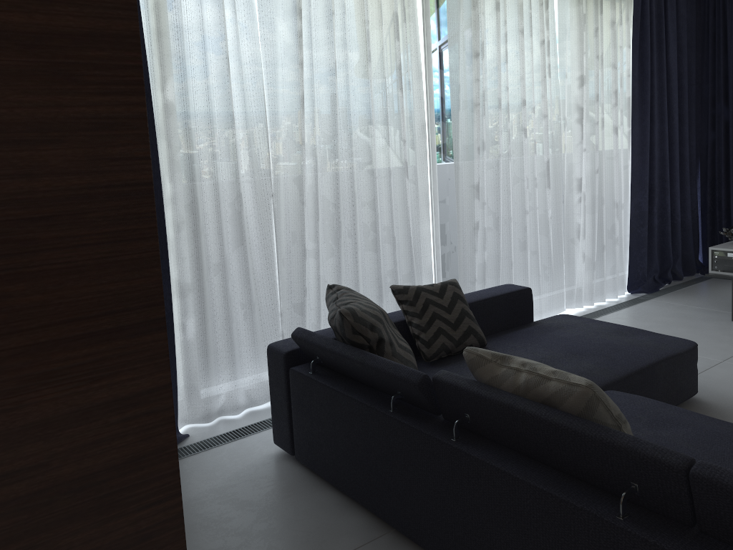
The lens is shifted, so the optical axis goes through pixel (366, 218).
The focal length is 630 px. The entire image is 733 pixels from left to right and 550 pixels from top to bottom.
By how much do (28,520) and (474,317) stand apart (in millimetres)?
2509

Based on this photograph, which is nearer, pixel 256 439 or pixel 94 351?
pixel 94 351

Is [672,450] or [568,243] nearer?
[672,450]

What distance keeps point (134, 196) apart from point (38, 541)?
67 cm

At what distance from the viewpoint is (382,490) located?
2203mm

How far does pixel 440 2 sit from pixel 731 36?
304 centimetres

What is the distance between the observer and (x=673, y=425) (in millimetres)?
2215

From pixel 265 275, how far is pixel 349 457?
124 centimetres

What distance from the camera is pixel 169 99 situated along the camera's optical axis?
3.02 m

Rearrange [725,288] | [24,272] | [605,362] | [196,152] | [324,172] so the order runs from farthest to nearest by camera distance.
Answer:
[725,288] > [324,172] > [196,152] > [605,362] > [24,272]

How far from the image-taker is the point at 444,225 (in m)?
4.33

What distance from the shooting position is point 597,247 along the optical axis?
5.07 m

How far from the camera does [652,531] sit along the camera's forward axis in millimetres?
1422

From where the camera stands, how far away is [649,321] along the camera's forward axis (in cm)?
453

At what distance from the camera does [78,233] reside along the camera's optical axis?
119 cm

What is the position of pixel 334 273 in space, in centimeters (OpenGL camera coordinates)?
(-18, -31, -359)

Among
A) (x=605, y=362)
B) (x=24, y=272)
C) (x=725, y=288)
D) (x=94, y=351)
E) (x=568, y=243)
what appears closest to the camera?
(x=24, y=272)

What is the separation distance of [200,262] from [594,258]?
10.6 ft

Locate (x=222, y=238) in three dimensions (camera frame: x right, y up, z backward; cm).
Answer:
(-72, -10, -318)

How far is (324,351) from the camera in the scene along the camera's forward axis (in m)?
2.46

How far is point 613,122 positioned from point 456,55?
176cm

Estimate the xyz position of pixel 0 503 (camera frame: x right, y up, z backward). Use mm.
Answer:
(-659, -513, -1138)

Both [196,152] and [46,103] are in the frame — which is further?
[196,152]
